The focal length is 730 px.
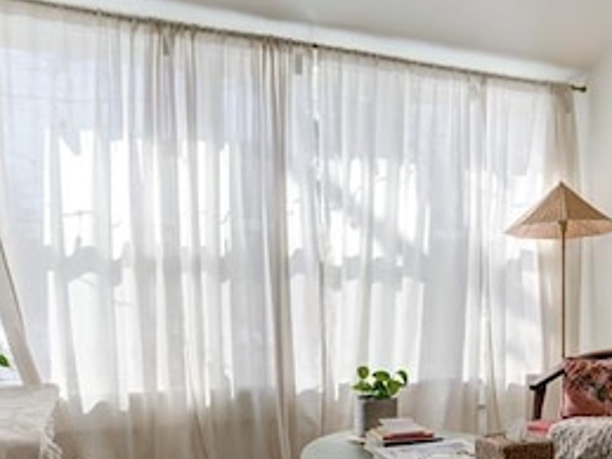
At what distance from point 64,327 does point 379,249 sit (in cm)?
160

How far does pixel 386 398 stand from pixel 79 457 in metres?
1.52

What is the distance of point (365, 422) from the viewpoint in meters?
2.87

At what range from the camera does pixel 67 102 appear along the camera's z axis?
12.6 feet

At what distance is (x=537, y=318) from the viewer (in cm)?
431

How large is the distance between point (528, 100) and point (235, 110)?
5.90ft

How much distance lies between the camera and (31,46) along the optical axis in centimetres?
383

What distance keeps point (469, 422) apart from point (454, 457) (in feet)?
6.69

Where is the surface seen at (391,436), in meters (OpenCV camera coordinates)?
(0.31, 0.75, 2.58)

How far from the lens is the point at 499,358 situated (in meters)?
4.24

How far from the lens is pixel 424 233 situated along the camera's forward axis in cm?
419

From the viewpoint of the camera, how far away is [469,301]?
4225mm

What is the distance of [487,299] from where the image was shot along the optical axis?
167 inches

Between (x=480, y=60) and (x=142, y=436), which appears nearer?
(x=142, y=436)

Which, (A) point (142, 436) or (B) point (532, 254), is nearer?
(A) point (142, 436)

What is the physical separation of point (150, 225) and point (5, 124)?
0.74 m

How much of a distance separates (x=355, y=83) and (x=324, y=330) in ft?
4.50

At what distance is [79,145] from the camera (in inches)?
150

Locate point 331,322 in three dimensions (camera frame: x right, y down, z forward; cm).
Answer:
(15, 51, 399)

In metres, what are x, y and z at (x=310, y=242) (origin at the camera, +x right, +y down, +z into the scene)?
(0.05, 0.08, 4.00)
